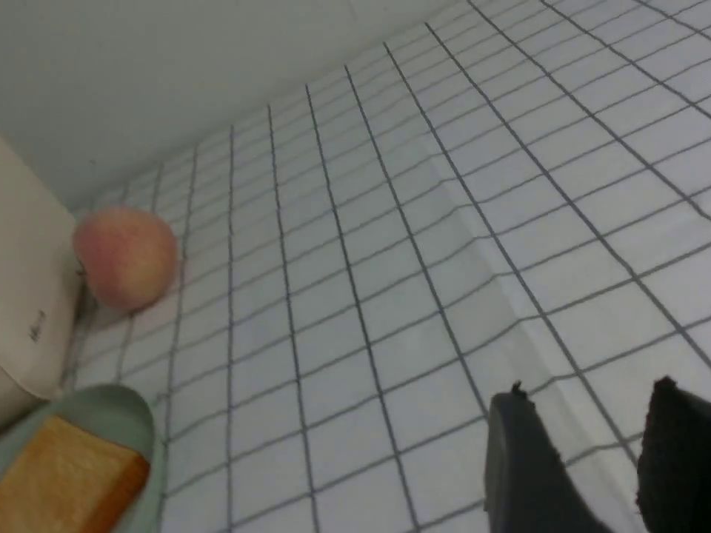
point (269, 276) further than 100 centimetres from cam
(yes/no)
no

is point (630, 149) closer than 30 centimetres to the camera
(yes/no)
no

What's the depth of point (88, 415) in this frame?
about 44.2 centimetres

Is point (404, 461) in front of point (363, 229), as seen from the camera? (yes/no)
yes

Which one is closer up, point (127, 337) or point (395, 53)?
point (127, 337)

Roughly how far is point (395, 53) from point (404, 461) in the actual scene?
about 50.8 centimetres

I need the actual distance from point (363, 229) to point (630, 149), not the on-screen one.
about 18.1 centimetres

